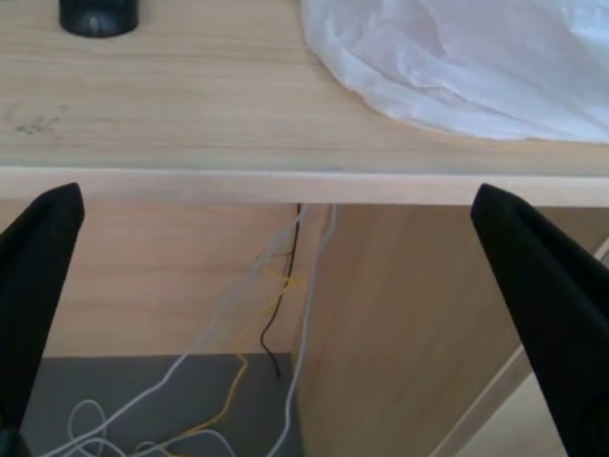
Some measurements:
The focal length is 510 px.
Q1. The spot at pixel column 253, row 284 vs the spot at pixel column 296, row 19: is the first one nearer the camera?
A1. Nope

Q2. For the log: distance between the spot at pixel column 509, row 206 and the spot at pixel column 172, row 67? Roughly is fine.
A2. 0.23 m

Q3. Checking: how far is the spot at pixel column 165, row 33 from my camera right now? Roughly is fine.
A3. 0.33 m

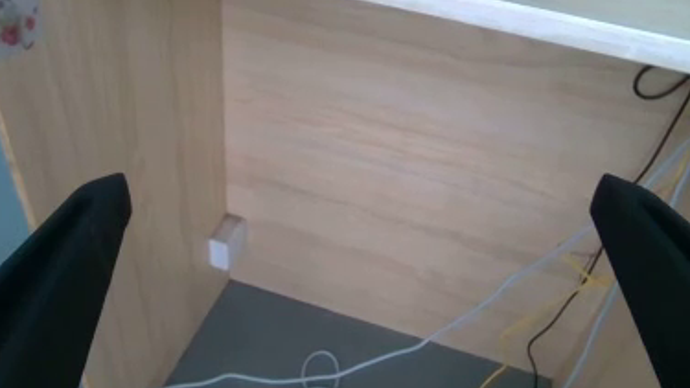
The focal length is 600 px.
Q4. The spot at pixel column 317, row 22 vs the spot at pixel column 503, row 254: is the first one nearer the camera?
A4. Yep

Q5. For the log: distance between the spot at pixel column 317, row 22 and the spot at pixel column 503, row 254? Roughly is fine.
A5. 0.53 m

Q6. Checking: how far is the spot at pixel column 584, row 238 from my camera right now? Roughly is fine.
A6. 1.05 m

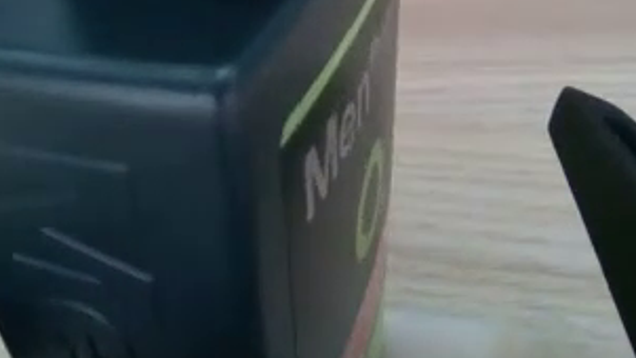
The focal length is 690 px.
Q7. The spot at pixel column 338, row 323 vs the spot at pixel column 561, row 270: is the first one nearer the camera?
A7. Yep

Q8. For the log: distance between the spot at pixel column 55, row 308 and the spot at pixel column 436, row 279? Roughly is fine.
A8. 0.12 m

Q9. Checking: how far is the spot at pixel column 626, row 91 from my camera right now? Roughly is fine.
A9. 0.23 m

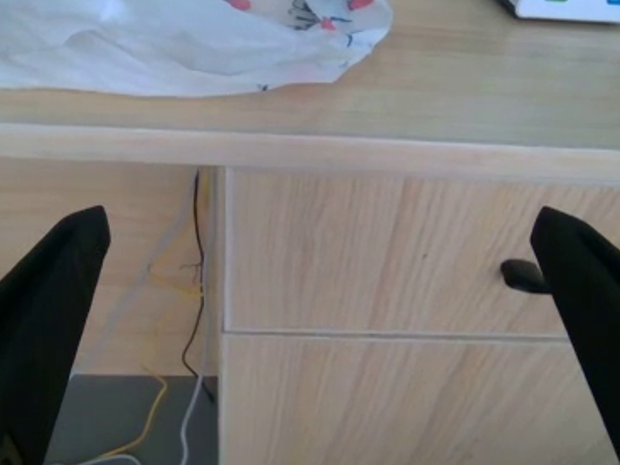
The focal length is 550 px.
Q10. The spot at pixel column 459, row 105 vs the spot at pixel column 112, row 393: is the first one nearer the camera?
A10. Yep

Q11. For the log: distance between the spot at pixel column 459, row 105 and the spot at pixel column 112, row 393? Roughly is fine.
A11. 1.11 m

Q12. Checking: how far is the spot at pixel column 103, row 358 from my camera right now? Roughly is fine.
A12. 1.18 m

